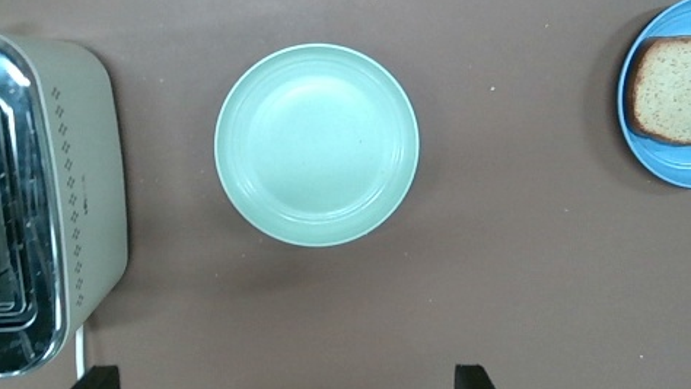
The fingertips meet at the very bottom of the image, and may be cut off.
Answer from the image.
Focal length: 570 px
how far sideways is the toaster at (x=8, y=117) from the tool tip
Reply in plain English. The horizontal offset in the image from the tool tip to the toaster at (x=8, y=117) is 203 millimeters to the left.
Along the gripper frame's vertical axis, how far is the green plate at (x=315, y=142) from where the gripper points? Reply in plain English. In the tool frame, the vertical correction needed to align with the green plate at (x=315, y=142) is 48 millimeters up.
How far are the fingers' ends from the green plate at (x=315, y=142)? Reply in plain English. The green plate at (x=315, y=142) lies roughly 412 millimeters from the fingertips.
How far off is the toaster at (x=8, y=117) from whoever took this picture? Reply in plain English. Relative to the camera, the toaster at (x=8, y=117) sits at a depth of 377 millimeters.
